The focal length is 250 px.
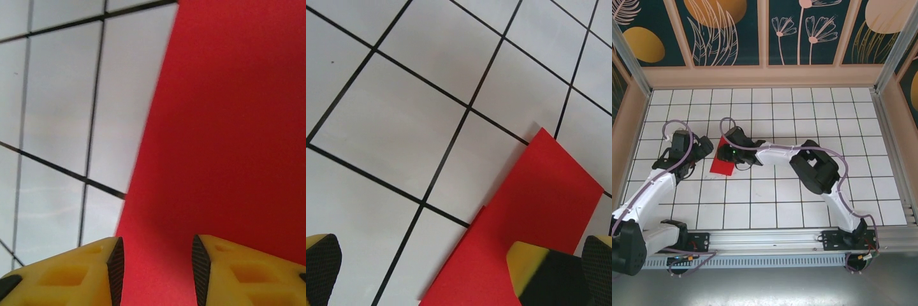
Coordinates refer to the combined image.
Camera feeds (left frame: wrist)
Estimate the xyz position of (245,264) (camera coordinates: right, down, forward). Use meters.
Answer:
(0.026, 0.031, 0.070)

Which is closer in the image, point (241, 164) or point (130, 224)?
point (241, 164)

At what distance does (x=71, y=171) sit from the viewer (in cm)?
17.2

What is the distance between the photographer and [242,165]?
89mm

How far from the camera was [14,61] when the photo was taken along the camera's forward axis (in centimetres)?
23.1

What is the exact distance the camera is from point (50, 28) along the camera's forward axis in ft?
0.620

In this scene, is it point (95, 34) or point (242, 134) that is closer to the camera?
point (242, 134)

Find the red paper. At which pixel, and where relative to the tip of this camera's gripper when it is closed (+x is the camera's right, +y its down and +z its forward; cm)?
[248,128], offset (3.1, -4.4, -0.5)

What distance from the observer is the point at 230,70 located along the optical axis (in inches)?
3.59

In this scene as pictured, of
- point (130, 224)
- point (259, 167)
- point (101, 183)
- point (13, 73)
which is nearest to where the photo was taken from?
point (259, 167)

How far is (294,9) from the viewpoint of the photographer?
7.9 cm

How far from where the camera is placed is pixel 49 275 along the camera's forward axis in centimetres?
6.7

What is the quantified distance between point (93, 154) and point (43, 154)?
0.065 metres

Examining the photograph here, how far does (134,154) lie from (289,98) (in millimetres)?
77

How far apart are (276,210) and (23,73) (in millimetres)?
224

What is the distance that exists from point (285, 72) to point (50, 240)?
18.9cm

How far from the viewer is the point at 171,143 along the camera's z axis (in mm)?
110

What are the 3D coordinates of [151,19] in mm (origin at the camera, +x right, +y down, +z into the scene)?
(-1, -67, 126)
